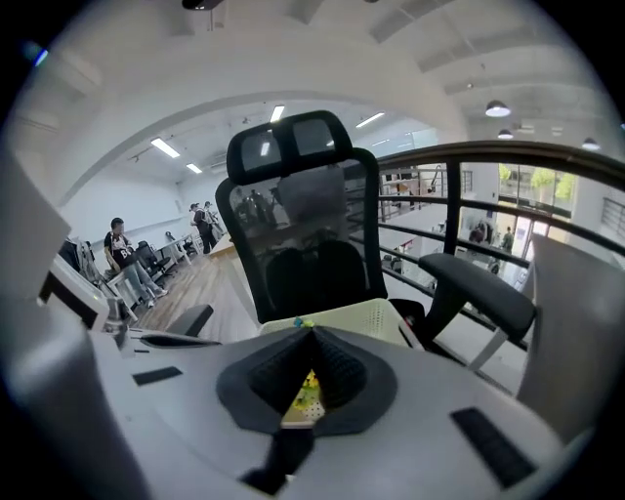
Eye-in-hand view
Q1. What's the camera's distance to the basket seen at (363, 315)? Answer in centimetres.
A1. about 38.2 cm

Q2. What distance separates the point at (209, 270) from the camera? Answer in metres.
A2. about 2.654 m

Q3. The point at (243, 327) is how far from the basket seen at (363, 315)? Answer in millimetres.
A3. about 1289 mm

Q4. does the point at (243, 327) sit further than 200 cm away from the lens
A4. no

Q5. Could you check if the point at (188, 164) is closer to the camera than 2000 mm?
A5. no

